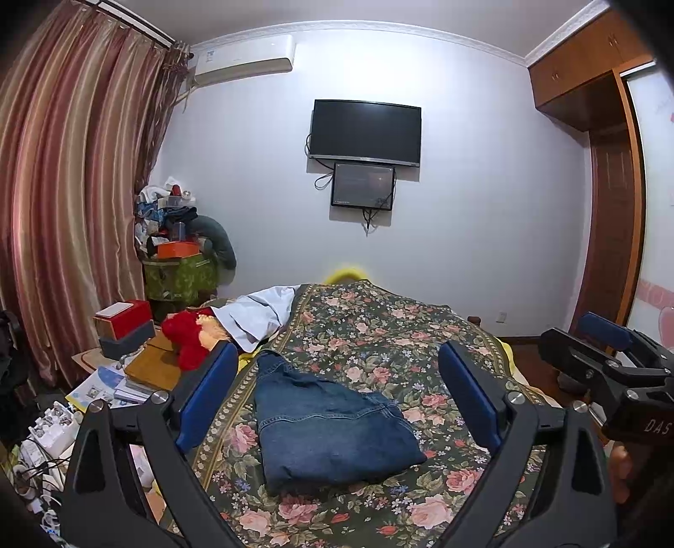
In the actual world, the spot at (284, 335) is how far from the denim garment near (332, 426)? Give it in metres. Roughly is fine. Roughly 0.4 m.
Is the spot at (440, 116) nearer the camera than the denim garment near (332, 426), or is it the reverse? The denim garment near (332, 426).
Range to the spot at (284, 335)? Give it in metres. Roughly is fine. Roughly 0.8 m.
